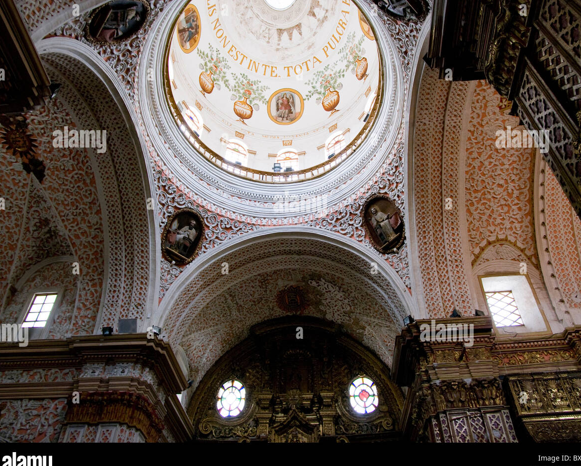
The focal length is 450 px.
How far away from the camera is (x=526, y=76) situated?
4265 mm

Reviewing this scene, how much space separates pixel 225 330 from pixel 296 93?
9.07 m

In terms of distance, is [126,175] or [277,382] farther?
[277,382]

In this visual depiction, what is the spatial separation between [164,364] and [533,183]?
1002cm

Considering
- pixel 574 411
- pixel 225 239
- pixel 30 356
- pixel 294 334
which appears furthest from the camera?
pixel 294 334

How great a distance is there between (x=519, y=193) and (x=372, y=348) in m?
6.41

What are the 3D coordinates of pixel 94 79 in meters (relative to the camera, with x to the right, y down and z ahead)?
(-4.28, -3.36, 9.84)

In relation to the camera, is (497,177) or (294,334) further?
(294,334)

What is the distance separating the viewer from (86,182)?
37.4ft

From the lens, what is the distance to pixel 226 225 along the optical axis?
12.7m

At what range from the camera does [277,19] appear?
58.1 feet

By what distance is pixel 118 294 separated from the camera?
1132 cm

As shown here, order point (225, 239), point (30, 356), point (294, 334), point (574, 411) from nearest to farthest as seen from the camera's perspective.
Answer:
1. point (574, 411)
2. point (30, 356)
3. point (225, 239)
4. point (294, 334)

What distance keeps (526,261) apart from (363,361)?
5838 mm

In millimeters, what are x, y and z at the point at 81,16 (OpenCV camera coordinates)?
(-3873, -4010, 8335)

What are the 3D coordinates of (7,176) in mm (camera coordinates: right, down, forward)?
(-6748, -1361, 10829)

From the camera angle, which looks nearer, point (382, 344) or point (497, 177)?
point (497, 177)

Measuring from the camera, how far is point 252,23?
57.2 feet

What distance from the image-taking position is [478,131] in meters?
10.7

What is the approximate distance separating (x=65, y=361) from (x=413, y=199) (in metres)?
8.97

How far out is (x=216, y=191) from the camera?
13.3 metres

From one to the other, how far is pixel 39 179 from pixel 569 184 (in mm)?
11320

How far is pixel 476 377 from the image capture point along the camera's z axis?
29.0ft
